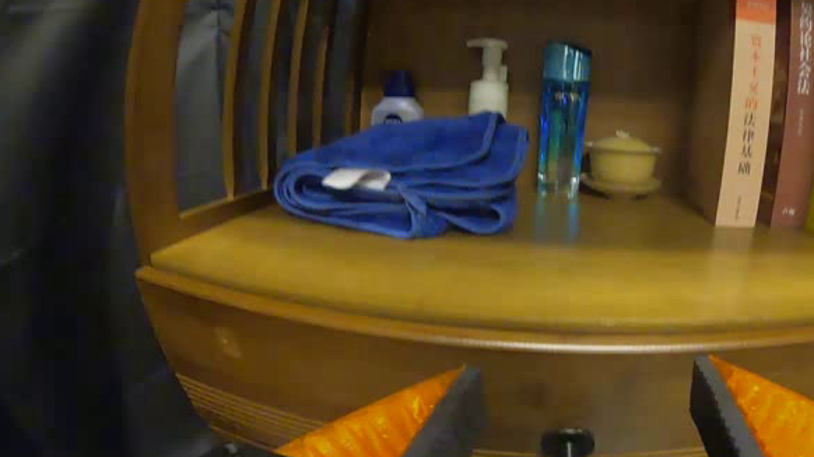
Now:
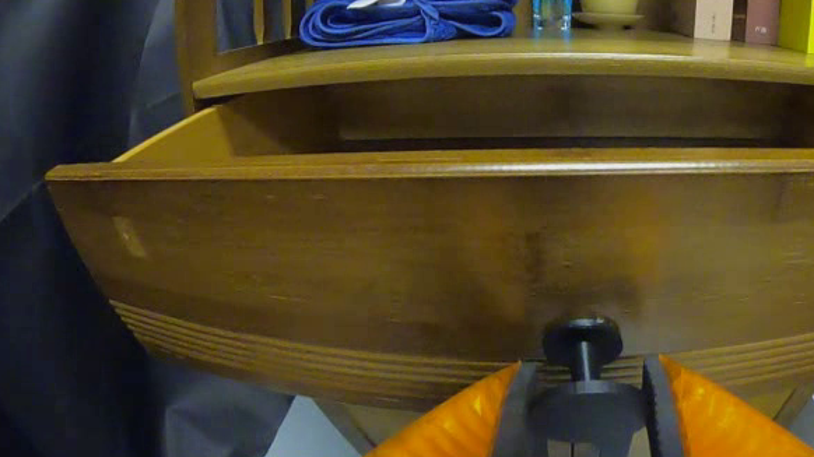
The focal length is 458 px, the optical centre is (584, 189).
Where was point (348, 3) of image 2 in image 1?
[326, 173]
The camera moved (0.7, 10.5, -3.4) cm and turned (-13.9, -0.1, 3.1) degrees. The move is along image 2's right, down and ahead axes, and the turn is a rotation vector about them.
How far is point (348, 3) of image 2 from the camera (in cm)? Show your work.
Same point in image 1: (326, 173)
Lens distortion: too large to triangulate
Depth ≈ 31.2 cm
